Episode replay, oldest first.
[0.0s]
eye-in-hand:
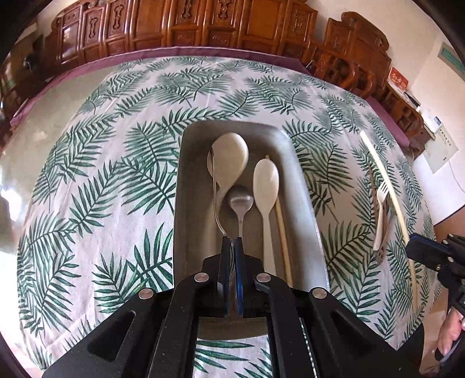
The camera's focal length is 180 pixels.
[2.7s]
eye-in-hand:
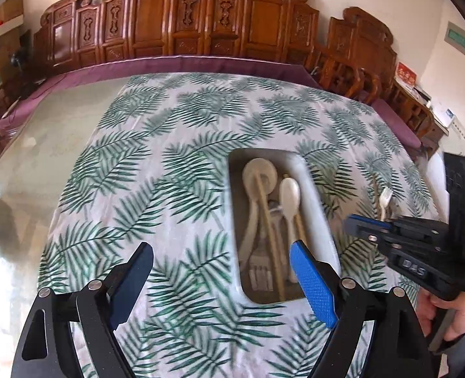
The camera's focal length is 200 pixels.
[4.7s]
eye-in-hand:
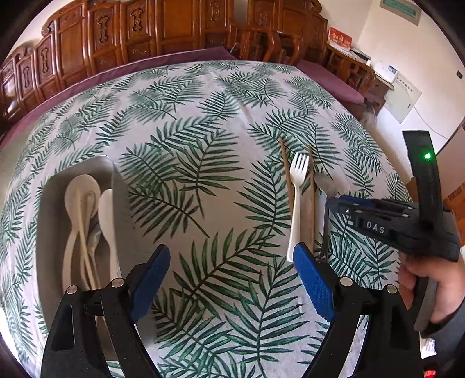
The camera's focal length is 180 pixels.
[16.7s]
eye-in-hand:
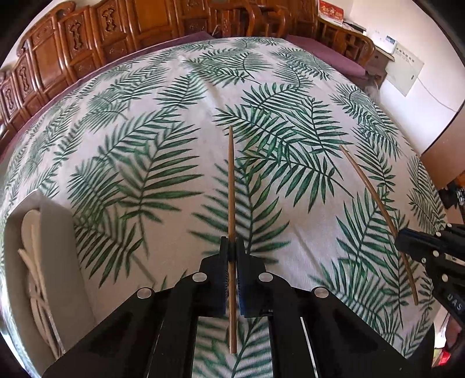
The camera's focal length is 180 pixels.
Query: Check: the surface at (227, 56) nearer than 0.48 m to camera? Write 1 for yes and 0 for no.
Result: 1
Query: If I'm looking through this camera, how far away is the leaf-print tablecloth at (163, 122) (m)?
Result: ~0.197 m
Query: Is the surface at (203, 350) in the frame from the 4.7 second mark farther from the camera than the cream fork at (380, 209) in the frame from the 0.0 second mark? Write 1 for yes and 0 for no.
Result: 0
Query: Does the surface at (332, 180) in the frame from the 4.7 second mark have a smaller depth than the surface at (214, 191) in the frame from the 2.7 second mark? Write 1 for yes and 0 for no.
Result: 1
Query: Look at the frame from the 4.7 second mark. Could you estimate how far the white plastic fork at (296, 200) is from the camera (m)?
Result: ~0.226 m
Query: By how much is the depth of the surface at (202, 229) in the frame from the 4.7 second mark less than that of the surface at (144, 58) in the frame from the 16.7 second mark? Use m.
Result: 0.113 m
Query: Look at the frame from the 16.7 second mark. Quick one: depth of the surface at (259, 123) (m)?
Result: ~0.196 m
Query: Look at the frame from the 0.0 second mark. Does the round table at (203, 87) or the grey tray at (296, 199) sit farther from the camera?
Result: the round table
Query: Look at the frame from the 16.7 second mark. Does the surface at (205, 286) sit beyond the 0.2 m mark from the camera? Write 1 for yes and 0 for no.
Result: 0
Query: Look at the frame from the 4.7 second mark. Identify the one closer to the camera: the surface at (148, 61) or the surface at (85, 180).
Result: the surface at (85, 180)
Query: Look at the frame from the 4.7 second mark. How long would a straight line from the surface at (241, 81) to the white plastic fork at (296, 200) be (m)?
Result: ~0.341 m
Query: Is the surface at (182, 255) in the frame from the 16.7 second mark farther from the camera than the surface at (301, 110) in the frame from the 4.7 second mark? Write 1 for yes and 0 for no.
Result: 0
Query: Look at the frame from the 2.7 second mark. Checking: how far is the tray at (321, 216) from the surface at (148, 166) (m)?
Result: ~0.277 m
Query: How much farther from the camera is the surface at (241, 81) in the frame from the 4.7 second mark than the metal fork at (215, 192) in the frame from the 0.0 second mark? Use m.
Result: 0.183 m
